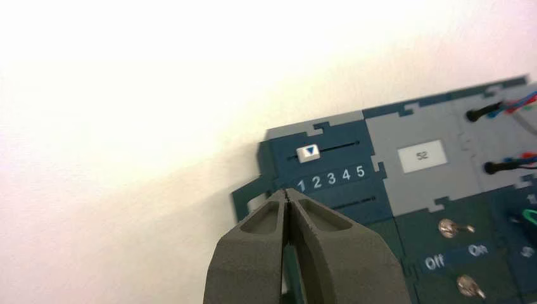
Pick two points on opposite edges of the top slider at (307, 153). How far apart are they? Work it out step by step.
Real size: about 2.0 cm
Endpoints: (298, 156), (319, 150)
Size in the image = sqrt((319 - 298)^2 + (156 - 150)^2) = 22 px
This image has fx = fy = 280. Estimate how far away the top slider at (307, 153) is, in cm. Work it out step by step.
Depth = focal length * real size / size in the image = 280 * 2.0 / 22 = 25.5 cm
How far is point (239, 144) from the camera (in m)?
0.344
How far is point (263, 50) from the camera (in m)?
0.367
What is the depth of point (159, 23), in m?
0.360
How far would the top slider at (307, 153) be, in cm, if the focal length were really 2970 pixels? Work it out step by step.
Depth = focal length * real size / size in the image = 2970 * 2.0 / 22 = 270.0 cm
